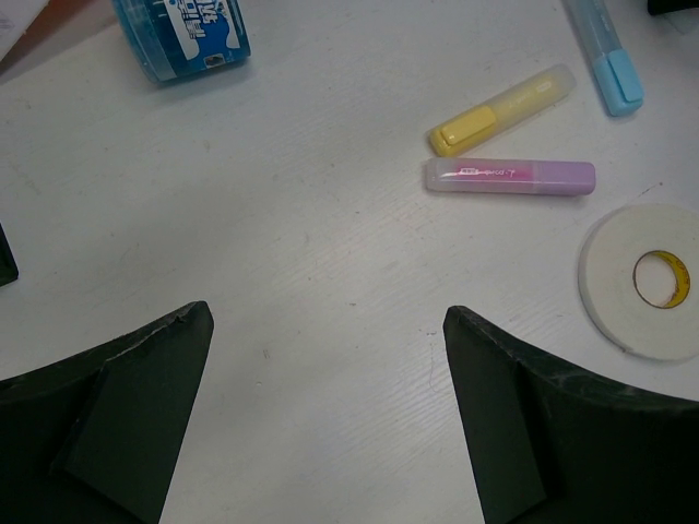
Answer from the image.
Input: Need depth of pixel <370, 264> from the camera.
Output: Maybe 296 mm.
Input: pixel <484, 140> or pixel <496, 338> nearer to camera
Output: Pixel <496, 338> is nearer the lens.
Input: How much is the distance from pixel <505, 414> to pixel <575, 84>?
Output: About 309 mm apart.
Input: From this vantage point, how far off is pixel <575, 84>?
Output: Roughly 315 mm.
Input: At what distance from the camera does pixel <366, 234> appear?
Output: About 299 mm from the camera.
